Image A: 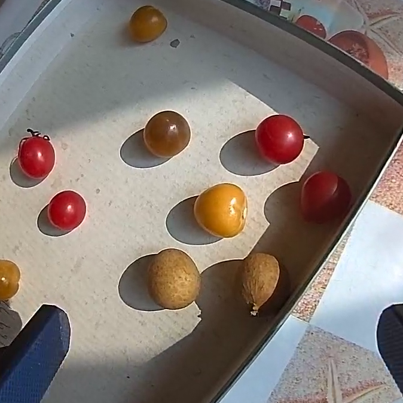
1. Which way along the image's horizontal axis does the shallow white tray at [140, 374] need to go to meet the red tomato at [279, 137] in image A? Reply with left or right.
right
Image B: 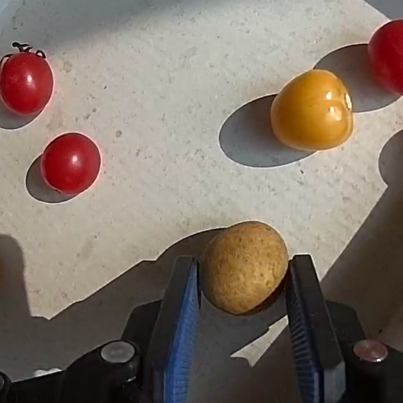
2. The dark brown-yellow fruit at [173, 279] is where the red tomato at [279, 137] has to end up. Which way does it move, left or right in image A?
left
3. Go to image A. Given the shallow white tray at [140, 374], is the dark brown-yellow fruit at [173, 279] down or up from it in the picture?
up
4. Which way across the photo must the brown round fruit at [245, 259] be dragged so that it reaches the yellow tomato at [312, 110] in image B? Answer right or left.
right
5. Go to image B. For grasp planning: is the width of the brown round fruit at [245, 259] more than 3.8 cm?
No.
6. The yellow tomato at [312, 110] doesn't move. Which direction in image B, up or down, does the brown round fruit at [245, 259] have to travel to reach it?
up
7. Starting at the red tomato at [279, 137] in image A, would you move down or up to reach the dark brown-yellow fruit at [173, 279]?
down
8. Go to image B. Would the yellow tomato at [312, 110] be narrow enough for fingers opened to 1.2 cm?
No.
